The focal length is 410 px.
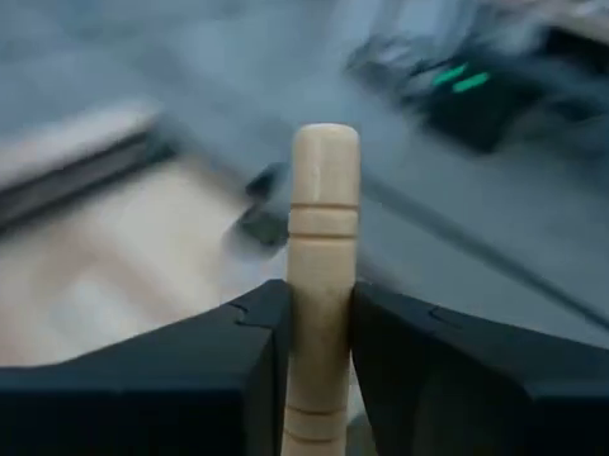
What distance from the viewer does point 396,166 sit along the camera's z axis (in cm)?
244.2

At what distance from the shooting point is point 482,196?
2.389m

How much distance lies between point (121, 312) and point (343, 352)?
1.311 feet

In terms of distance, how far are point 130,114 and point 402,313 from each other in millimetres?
730

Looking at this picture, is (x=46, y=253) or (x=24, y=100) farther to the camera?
(x=24, y=100)

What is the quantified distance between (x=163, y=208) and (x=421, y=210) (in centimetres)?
180.0

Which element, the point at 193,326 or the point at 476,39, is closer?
the point at 193,326

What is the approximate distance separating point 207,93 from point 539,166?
2.215m

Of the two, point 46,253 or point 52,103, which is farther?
point 52,103

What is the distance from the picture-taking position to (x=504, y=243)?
211.7 centimetres

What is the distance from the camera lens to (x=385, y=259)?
1.865 meters

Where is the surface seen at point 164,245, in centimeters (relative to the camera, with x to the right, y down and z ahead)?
(-18.0, 2.2, 52.2)

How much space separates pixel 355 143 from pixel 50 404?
0.087 m

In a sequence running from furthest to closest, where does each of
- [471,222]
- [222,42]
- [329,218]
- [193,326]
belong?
[222,42] → [471,222] → [329,218] → [193,326]

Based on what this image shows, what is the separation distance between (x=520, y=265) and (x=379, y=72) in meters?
2.047

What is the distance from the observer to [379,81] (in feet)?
10.829

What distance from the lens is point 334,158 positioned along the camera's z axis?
103 mm

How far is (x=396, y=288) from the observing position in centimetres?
53.1

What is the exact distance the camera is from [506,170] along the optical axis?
2.658 m

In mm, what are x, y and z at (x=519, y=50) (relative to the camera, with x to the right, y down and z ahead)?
(1369, -1138, 2711)

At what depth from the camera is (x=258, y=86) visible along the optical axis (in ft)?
9.418

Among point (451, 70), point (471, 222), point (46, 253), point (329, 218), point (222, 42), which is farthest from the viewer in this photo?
point (222, 42)

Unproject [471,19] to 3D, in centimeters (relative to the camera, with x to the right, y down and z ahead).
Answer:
(111.3, -139.7, 282.7)
